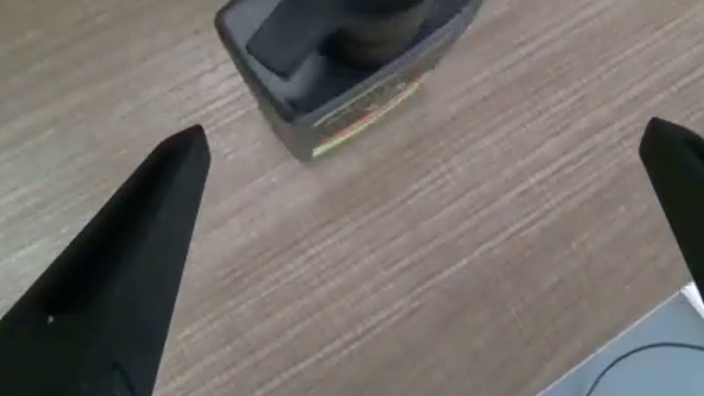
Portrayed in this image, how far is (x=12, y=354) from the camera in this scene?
0.245 feet

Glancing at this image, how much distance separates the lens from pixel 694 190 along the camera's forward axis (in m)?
0.100

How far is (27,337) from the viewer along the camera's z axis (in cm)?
7.7

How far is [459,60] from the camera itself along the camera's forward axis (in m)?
0.253

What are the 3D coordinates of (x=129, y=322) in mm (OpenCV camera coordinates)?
(-33, 19, 86)

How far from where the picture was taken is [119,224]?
95mm

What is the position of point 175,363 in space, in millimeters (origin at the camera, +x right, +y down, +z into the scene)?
(-73, 69, 238)

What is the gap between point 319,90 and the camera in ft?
0.491

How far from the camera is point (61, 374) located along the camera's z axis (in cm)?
7.2

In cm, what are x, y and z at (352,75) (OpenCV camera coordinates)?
(0.0, -3.4, 15.1)

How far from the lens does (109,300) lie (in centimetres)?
8.2

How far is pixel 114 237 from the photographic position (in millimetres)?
93
